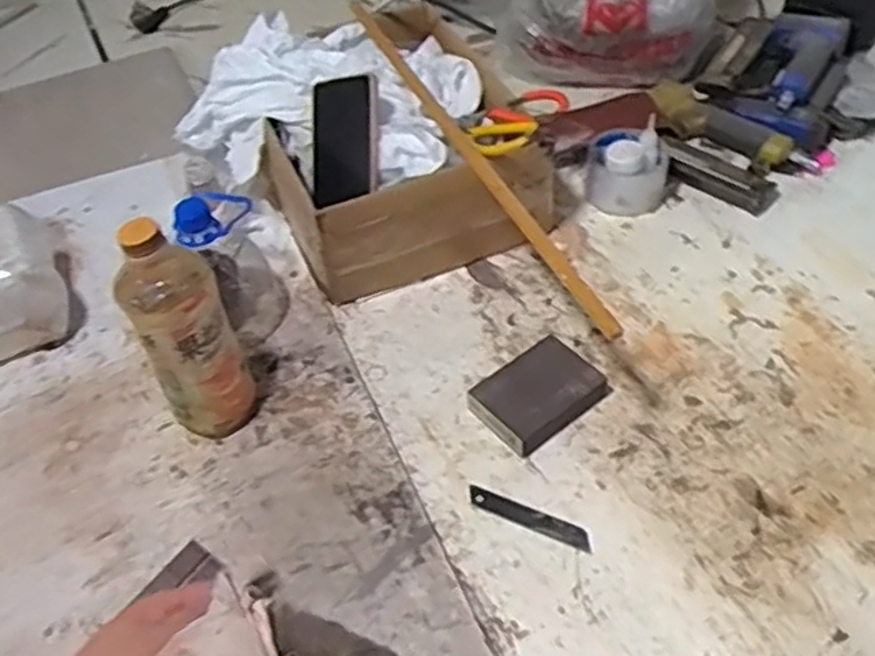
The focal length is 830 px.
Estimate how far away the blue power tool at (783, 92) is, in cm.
102.2
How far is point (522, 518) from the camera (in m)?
0.646
